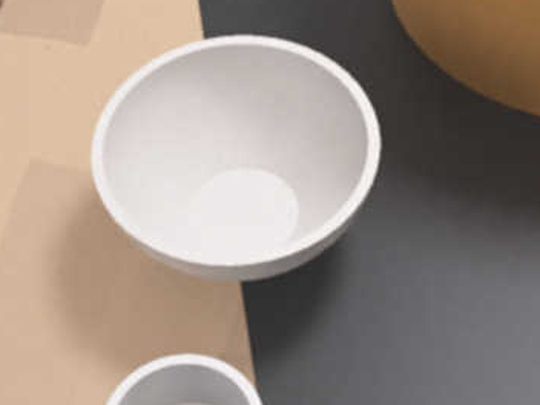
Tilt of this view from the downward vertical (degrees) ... 35
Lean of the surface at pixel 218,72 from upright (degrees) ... 21
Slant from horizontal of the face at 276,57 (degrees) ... 80
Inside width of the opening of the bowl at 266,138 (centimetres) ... 11
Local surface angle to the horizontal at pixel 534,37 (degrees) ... 86
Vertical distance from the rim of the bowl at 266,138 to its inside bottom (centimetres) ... 5
